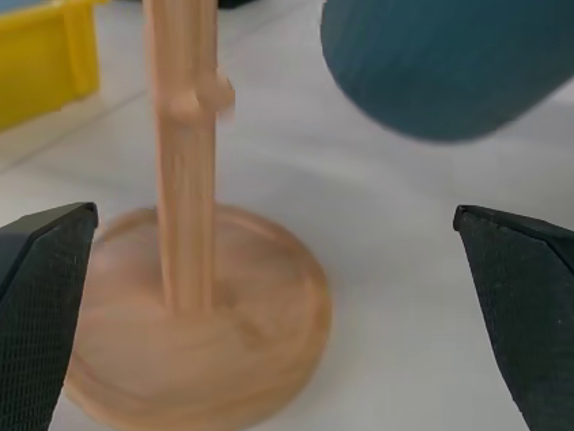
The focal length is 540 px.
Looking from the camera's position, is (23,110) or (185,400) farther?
(23,110)

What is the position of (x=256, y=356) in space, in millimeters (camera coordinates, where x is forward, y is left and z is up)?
(224, 13, -58)

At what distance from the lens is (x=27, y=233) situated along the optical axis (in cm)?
7.5

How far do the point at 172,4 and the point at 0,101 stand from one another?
0.243 metres

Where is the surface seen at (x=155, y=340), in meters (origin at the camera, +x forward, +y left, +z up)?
(0.224, 0.055, -0.052)

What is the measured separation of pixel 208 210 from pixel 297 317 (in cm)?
6.9

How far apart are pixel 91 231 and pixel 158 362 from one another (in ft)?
0.435

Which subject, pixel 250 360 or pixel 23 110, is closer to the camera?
pixel 250 360

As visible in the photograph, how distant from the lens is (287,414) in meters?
0.218

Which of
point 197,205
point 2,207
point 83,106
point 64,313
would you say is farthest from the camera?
point 83,106

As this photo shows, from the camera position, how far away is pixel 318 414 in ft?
0.718

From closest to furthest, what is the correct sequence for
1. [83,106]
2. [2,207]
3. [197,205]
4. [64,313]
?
[64,313] < [197,205] < [2,207] < [83,106]

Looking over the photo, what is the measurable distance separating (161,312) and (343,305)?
86mm

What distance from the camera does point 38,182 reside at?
31.1 centimetres

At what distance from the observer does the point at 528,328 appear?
85 millimetres

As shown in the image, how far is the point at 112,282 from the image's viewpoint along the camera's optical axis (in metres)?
0.240

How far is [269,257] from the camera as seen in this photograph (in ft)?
0.865

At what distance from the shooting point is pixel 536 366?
0.083 m

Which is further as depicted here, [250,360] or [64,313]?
[250,360]

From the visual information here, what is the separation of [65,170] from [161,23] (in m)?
0.205

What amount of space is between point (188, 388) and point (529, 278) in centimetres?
15.9

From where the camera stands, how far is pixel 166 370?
216 mm

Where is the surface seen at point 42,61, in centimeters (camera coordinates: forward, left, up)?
(34.2, 16.5, 10.4)
